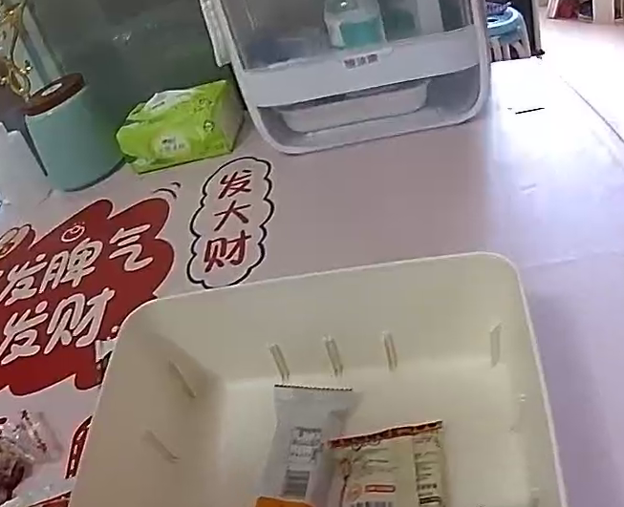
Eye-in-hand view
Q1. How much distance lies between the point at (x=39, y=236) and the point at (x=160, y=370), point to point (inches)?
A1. 15.4 in.

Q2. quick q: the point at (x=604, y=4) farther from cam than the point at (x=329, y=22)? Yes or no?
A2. Yes.

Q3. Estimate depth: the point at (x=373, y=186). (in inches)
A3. 21.5 in.

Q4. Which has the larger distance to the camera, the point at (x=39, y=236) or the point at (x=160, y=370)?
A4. The point at (x=39, y=236).

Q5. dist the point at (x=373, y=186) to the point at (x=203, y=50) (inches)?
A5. 14.2 in.

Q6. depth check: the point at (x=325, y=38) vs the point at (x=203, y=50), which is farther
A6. The point at (x=203, y=50).

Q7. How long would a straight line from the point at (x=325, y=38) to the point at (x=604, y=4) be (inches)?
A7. 110.5 in.

